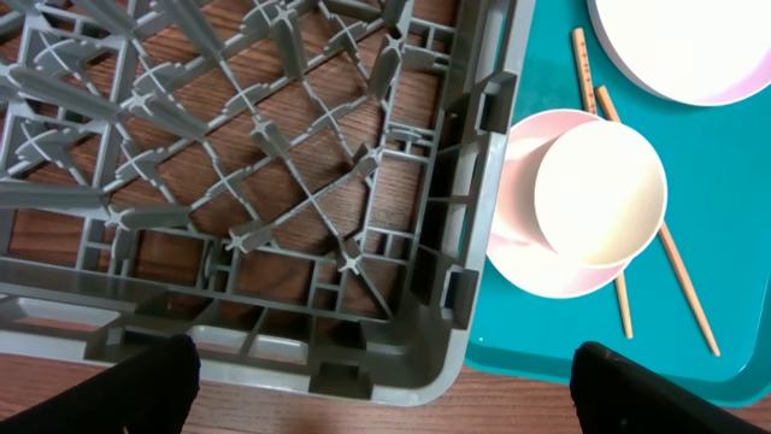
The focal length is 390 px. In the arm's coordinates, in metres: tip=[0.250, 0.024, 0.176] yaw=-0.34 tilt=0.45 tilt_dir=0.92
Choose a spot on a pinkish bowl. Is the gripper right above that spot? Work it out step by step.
Pinkish bowl: pixel (530, 258)
Where the gripper would land: (349, 266)
Gap right in the image ≈ 0.117 m
Gap up in the image ≈ 0.004 m
Image right, in the arm's axes = (cos(yaw), sin(yaw)) = (cos(-0.34), sin(-0.34)) = (0.943, -0.333)
Image up, in the arm's axes = (-sin(yaw), cos(yaw)) = (0.333, 0.943)
Move = gap right * image right + gap up * image up = 0.117 * (0.943, -0.333) + 0.004 * (0.333, 0.943) = (0.112, -0.035) m
Target = tip + move = (0.250, 0.024) + (0.112, -0.035) = (0.362, -0.011) m
Length of the move = sqrt(0.112^2 + (-0.035)^2) = 0.117 m
Lined up (within 0.02 m)? 0.117 >= 0.02, so no
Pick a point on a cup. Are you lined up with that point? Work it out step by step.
Cup: pixel (599, 195)
Where the gripper would land: (349, 266)
Gap right in the image ≈ 0.130 m
Gap up in the image ≈ 0.044 m
Image right, in the arm's axes = (cos(yaw), sin(yaw)) = (cos(-0.34), sin(-0.34)) = (0.943, -0.333)
Image up, in the arm's axes = (-sin(yaw), cos(yaw)) = (0.333, 0.943)
Move = gap right * image right + gap up * image up = 0.130 * (0.943, -0.333) + 0.044 * (0.333, 0.943) = (0.137, -0.002) m
Target = tip + move = (0.250, 0.024) + (0.137, -0.002) = (0.387, 0.022) m
Length of the move = sqrt(0.137^2 + (-0.002)^2) = 0.137 m
Lined up (within 0.02 m)? 0.137 >= 0.02, so no
